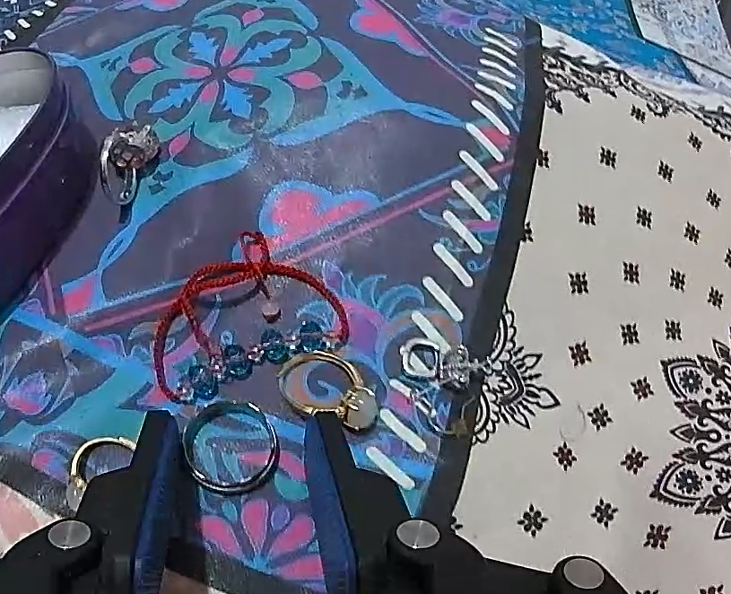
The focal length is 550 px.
Operator: Nearer to camera: the spot at (x=39, y=498), or the spot at (x=550, y=273)?
Robot: The spot at (x=39, y=498)
Operator: What's the z-distance of the spot at (x=622, y=4) from the camera, in cm? Roughly is fine.
Robot: 40 cm
Operator: Could you estimate how far the spot at (x=304, y=555) is from the camera, in cm? Roughly is fine.
Robot: 11 cm
Operator: Depth check: is the spot at (x=519, y=268) in front of the spot at (x=435, y=34) from the camera's point of view? Yes or no?
Robot: Yes
Operator: The spot at (x=435, y=34) is how far from the spot at (x=519, y=268), in cm? Roughly is fine.
Robot: 10 cm
Operator: Taking 30 cm as the threshold, is the spot at (x=239, y=295) beyond it from the camera? Yes or no?
Robot: No
